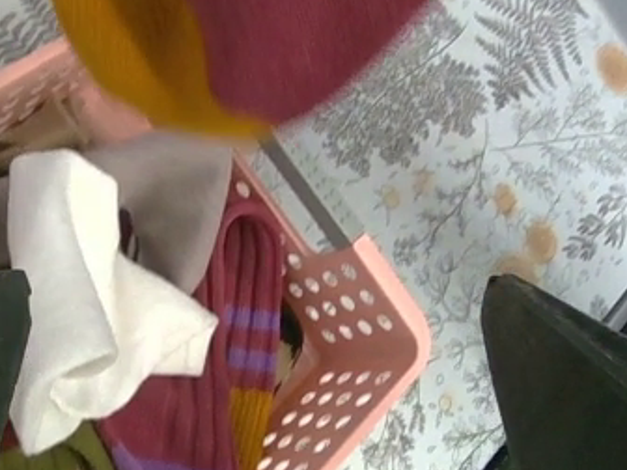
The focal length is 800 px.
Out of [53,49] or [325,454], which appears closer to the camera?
[53,49]

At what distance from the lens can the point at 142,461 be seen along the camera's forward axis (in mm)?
329

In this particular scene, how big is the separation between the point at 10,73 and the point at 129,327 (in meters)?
0.116

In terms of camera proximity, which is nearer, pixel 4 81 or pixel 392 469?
pixel 4 81

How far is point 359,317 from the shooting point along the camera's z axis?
1.294 ft

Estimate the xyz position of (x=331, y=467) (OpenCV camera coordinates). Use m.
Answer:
(0.007, 0.096, 0.340)

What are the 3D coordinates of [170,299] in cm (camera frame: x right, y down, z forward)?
(-6.3, 2.8, 35.2)

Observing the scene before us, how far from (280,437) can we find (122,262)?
116mm

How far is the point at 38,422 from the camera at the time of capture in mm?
271

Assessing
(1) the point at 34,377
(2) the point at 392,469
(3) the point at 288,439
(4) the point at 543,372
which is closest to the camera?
(4) the point at 543,372

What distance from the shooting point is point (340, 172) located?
47.6 cm

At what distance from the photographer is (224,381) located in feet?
1.232

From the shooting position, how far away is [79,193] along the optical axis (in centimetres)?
29.0

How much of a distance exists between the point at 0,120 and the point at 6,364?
23.2 centimetres

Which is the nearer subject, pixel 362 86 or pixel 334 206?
pixel 334 206

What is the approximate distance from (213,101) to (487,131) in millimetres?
403

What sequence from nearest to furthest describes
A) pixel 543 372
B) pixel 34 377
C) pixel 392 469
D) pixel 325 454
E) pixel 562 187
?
pixel 543 372 < pixel 34 377 < pixel 325 454 < pixel 392 469 < pixel 562 187

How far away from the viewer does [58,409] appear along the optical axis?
0.291 metres

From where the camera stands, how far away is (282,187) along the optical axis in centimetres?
38.0

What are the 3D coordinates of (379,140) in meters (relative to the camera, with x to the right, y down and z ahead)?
(0.040, -0.059, 0.496)

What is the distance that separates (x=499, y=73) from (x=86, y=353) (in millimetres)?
400

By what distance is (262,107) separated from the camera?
0.554 feet

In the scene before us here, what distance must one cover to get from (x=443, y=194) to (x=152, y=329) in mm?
235
